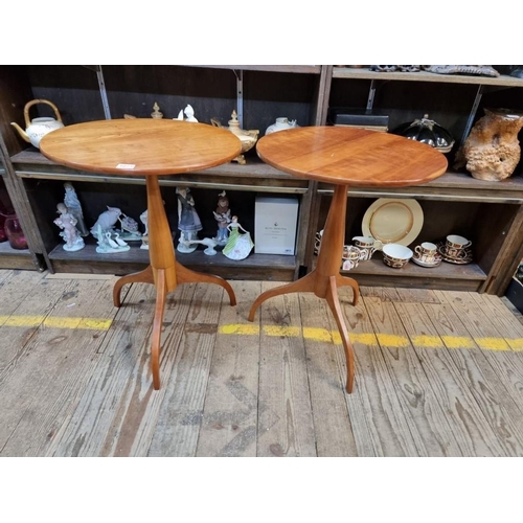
* **approx. length of the white porcelain figurine at [68, 229]:** 21 centimetres
* **the black box estimated length:** 22 centimetres
* **the decorative plate at [393, 220] physical width:** 27 centimetres
* **camera range to the ceramic teapot at [38, 123]:** 166 centimetres
